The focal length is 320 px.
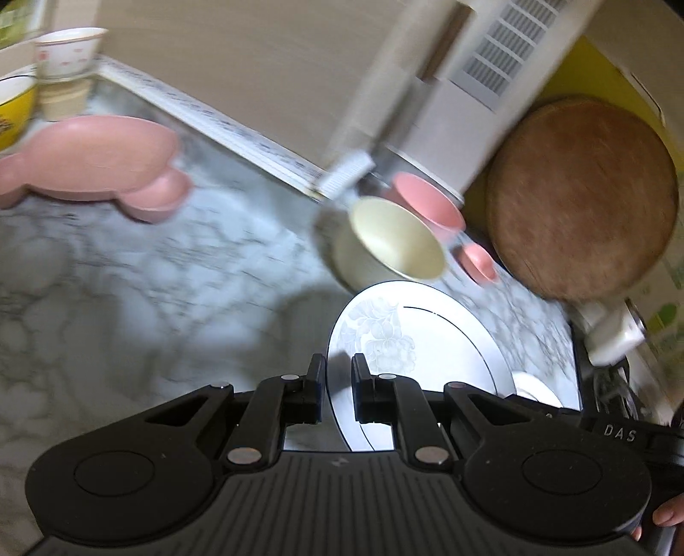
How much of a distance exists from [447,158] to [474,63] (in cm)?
16.2

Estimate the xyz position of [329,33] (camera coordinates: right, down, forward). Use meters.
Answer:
(-0.007, -0.208, 0.205)

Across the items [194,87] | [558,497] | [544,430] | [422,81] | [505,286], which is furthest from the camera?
[505,286]

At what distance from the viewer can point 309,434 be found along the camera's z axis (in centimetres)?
20.7

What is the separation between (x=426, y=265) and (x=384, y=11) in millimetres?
254

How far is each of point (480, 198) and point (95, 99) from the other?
0.653m

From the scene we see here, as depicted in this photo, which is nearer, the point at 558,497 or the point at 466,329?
the point at 558,497

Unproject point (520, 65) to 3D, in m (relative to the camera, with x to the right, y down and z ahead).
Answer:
(0.259, -0.313, 0.320)

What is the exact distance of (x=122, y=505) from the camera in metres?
0.037

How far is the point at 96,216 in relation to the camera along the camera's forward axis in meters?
0.229

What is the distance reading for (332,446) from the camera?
0.682 feet

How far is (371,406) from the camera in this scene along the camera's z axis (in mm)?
106

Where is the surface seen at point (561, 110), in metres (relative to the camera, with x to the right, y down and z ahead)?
(0.309, -0.242, 0.313)

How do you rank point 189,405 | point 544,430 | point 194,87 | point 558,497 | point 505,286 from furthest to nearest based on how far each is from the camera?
point 505,286, point 194,87, point 189,405, point 544,430, point 558,497

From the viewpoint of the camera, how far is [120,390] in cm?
16.4

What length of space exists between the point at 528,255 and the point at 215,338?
49.9 centimetres

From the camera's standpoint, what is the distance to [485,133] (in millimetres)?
404

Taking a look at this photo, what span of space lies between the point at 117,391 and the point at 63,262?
12.2 centimetres

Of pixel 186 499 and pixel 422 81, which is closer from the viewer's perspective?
pixel 186 499

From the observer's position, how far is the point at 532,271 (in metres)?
0.496

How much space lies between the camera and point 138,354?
0.185 metres

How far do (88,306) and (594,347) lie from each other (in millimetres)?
728

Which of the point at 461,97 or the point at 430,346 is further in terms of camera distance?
the point at 461,97
